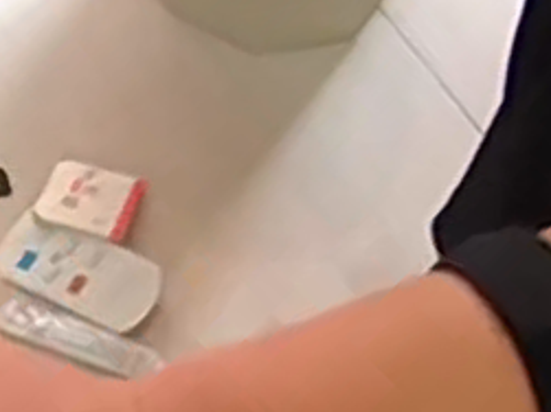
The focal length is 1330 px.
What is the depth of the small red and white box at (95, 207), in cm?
85.4
